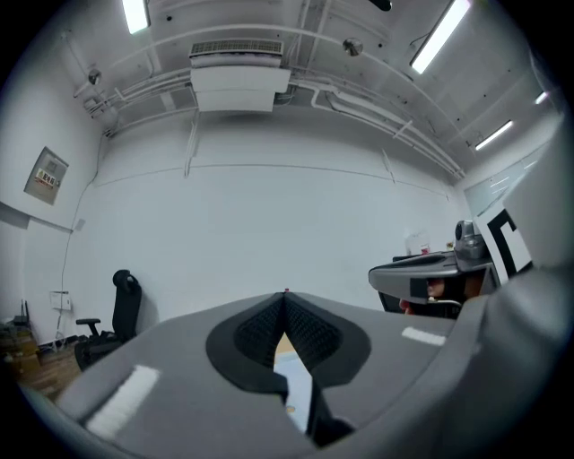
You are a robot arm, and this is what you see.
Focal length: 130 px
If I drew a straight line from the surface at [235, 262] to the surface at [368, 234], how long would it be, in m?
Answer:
roughly 1.346 m
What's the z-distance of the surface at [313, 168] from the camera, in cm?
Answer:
roughly 140.0 cm
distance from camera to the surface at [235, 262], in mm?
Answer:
roughly 1012 mm
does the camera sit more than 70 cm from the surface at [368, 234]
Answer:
yes
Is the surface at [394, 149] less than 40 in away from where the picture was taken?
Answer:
no
